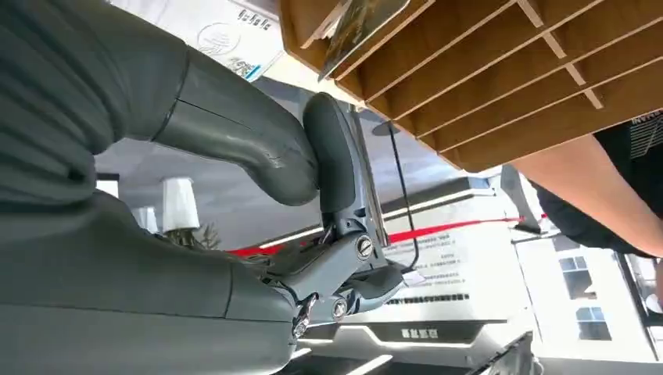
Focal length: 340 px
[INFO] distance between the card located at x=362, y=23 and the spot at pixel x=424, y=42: 7.4 cm
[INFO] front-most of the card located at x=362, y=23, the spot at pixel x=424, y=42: The card located at x=362, y=23
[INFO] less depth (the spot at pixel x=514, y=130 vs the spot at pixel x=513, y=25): The spot at pixel x=513, y=25
